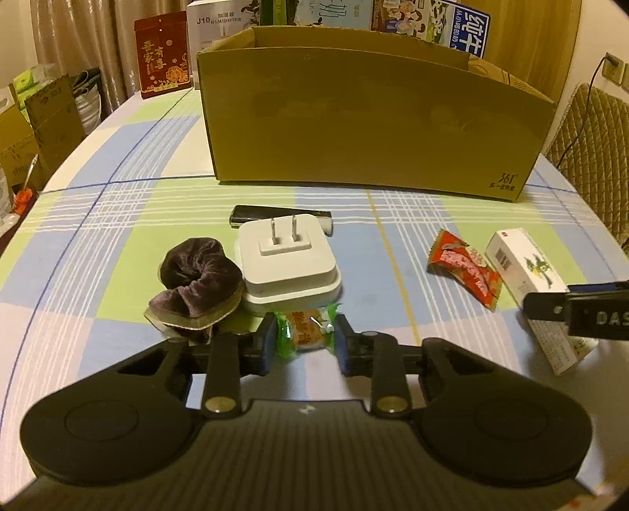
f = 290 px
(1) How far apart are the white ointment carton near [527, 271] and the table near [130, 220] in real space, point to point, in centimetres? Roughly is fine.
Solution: About 34cm apart.
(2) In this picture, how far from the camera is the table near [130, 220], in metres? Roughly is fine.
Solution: Roughly 0.24m from the viewpoint.
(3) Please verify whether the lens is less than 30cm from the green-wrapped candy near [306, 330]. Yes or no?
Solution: Yes.
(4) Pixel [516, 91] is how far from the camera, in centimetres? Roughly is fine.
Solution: 18cm.
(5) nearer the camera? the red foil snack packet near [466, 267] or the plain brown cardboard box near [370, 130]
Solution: The red foil snack packet is nearer.
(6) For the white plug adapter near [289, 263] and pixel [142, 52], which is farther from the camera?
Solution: Pixel [142, 52], by depth.
